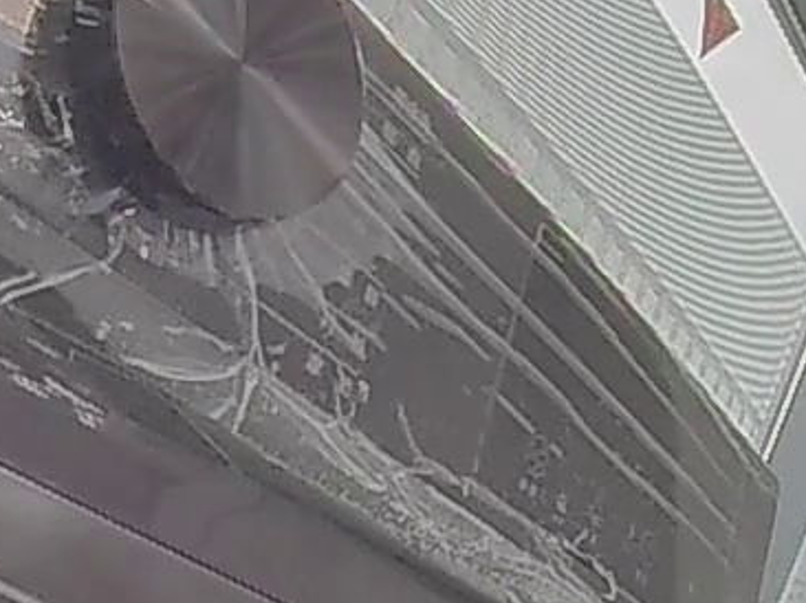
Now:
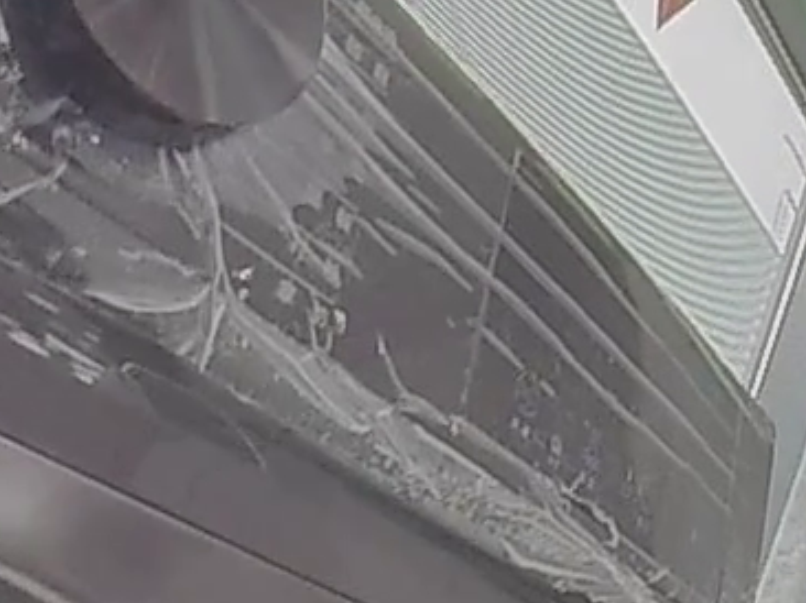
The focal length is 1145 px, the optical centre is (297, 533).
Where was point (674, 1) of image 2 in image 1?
[721, 28]
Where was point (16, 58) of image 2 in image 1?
[78, 152]
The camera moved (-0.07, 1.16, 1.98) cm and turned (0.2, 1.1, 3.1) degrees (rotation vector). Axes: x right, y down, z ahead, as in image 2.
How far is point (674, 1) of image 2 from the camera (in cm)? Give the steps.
Same point in image 1: (721, 28)
Lens distortion: too large to triangulate
Depth by eye ≈ 162.7 cm
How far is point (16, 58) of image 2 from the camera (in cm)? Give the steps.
Same point in image 1: (78, 152)
Lens distortion: too large to triangulate
Depth by eye ≈ 16.5 cm
